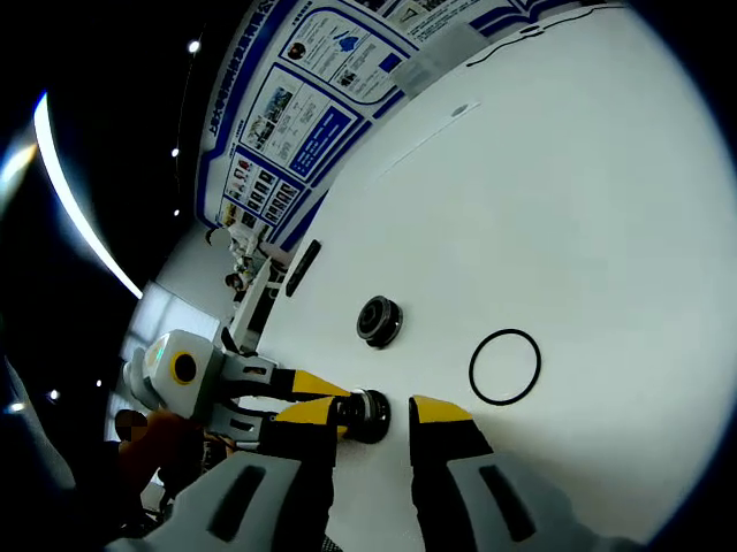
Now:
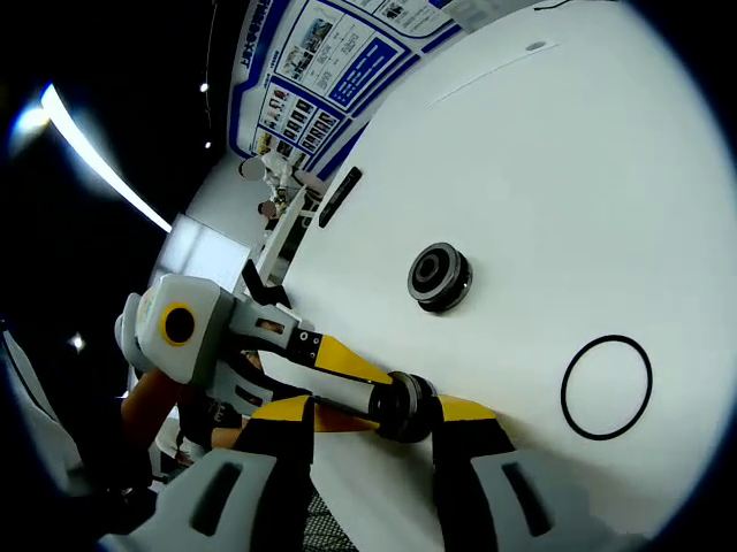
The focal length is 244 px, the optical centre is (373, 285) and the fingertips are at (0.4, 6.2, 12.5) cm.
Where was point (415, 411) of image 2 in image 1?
[369, 416]
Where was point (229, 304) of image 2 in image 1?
[220, 357]
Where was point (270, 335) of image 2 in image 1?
[255, 376]
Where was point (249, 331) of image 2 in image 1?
[238, 377]
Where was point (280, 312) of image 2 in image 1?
[261, 360]
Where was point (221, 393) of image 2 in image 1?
[218, 428]
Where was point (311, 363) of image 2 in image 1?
[288, 392]
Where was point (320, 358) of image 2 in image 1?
[296, 385]
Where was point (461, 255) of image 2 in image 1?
[391, 302]
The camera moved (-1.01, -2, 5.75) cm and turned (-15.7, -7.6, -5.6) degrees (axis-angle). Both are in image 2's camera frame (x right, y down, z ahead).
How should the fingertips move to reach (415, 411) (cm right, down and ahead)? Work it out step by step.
Match in image 1: (369, 416)
Lens distortion: large, but it mostly cancels out here
With the camera's turn undone = (369, 416) rotated by (15.7, 7.6, 5.6) degrees = (392, 340)
Disparity in y = 340 - 411 = -71 px
Pixels from centre = 340 - 285 = 55 px
Depth = (focal length * move down - pixels from centre * move ahead) / disparity = (244 * (-2) - 55 * 5.75) / (-71) = (-488 - 316.25) / (-71) = -804.25 / (-71) = 11.3 cm
Right of the camera: about 2.2 cm
Down from the camera: about 6.6 cm
Offset = (right, down, depth) - fingertips = (2.2, 6.6, 11.3) - (0.4, 6.2, 12.5) = (1.8, 0.4, -1.2) cm
Would closing now pinch that exact spot? yes
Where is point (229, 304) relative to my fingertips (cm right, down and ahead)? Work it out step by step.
Match in image 1: (220, 357)
Lens distortion: too large to triangulate
Depth: about 14.8 cm
Right of the camera: about -10.0 cm
Down from the camera: about 1.3 cm
Offset = (right, down, depth) - fingertips = (-10.0, 1.3, 14.8) - (0.4, 6.2, 12.5) = (-10.4, -4.9, 2.3) cm
Would closing now pinch that exact spot? no
